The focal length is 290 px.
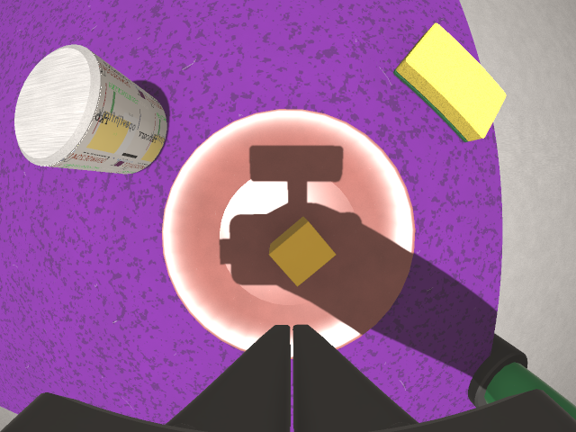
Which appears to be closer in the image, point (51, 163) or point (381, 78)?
point (51, 163)

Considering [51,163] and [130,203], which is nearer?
[51,163]

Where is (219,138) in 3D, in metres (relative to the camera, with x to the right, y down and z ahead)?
(-0.051, -0.058, 0.204)

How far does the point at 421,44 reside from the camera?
19.3cm

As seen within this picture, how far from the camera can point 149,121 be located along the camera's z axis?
185mm

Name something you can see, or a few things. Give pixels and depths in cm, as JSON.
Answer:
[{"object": "can", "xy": [86, 115], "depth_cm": 11.6}, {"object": "sponge", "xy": [452, 84], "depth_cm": 19.7}, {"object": "plate", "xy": [266, 200], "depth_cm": 22.7}, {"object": "block", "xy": [301, 251], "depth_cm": 18.9}]

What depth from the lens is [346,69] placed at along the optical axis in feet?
0.735

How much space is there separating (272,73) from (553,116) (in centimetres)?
140.8

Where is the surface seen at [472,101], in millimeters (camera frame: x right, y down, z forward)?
(160, -99, 199)

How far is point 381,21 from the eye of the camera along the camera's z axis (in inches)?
8.68

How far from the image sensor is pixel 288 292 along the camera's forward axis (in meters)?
0.234

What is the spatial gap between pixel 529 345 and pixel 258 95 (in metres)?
1.565

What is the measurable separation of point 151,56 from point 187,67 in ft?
0.137

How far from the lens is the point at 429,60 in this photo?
195 mm

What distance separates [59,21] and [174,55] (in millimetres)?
186

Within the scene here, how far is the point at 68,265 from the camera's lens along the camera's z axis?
22.9 centimetres

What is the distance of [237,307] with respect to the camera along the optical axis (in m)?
0.227

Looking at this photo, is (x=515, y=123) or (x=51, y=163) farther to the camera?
(x=515, y=123)
